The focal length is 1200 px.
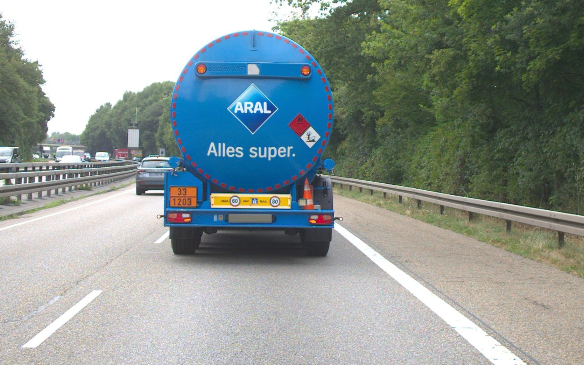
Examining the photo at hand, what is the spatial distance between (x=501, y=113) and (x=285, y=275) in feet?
84.3

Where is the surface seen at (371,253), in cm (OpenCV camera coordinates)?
(135, 120, 2039)

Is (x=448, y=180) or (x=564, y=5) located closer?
(x=564, y=5)

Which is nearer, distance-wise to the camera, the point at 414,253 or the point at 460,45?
the point at 414,253

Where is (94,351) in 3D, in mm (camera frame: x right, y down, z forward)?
(-1547, 1314, 9381)

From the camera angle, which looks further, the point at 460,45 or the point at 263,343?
the point at 460,45

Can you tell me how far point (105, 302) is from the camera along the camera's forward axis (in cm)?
1270

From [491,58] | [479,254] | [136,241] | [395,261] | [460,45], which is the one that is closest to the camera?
[395,261]

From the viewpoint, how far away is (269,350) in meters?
9.58

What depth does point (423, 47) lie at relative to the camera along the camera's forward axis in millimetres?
37074

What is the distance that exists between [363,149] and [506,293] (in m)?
61.2

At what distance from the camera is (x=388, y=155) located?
225ft

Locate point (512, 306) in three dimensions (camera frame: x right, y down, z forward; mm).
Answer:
(2347, 1310, 12760)

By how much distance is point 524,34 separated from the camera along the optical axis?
97.4 feet

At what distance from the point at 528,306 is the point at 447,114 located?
31.5 metres

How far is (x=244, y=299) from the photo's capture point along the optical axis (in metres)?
13.2

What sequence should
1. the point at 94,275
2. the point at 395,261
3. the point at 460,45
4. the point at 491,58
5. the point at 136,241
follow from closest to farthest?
the point at 94,275 < the point at 395,261 < the point at 136,241 < the point at 491,58 < the point at 460,45

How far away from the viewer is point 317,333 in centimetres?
1046

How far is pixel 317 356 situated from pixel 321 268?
8442 mm

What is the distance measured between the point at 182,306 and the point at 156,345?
8.80ft

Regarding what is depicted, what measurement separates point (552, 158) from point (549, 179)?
24.0 inches

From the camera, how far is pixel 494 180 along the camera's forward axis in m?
37.3

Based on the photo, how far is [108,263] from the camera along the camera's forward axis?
1778 cm
